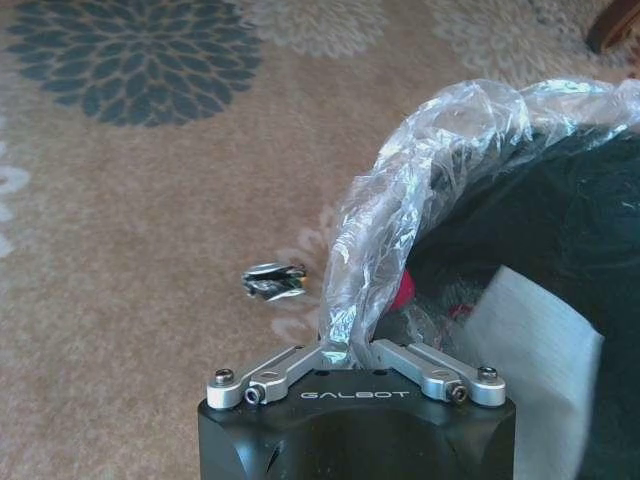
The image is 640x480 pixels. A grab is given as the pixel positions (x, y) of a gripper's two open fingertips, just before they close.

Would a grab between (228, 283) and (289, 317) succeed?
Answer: No

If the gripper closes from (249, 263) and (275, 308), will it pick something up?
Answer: Yes

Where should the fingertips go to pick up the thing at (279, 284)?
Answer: [[244, 296], [308, 269]]

